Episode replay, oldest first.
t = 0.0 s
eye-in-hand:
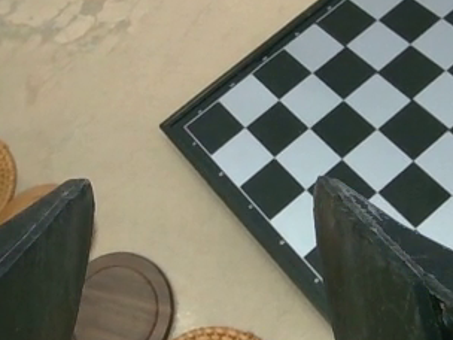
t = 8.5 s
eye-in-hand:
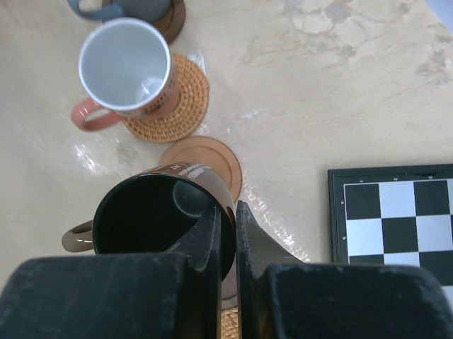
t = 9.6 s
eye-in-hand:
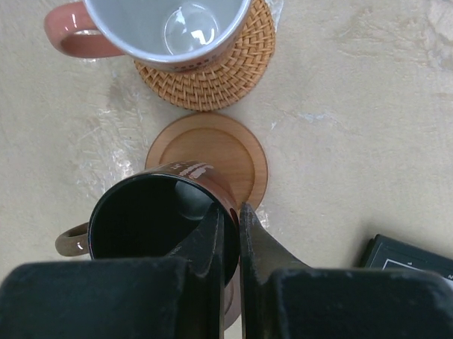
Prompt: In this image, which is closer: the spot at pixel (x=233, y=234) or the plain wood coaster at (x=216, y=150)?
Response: spot at pixel (x=233, y=234)

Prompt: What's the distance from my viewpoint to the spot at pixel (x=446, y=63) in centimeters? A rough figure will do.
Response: 21

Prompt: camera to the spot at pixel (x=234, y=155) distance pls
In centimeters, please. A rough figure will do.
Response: 21

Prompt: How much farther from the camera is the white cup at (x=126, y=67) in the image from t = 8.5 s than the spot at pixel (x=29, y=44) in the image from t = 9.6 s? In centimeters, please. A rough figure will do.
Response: 4

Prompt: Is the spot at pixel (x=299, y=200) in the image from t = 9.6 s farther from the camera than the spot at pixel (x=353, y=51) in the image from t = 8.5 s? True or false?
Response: false

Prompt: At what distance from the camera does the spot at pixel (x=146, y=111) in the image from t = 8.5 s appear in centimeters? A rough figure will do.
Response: 22

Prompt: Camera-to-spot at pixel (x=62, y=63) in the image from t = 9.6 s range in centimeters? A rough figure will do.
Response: 21

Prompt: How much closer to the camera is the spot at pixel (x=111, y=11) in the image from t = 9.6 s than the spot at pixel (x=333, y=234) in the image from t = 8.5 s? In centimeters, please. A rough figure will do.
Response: 15

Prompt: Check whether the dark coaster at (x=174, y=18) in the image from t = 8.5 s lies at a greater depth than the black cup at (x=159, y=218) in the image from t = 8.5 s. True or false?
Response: true

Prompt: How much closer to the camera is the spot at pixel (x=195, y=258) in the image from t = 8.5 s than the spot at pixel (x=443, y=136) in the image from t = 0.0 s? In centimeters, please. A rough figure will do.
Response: 35

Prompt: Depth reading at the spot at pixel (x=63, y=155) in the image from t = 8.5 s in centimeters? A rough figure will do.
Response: 29

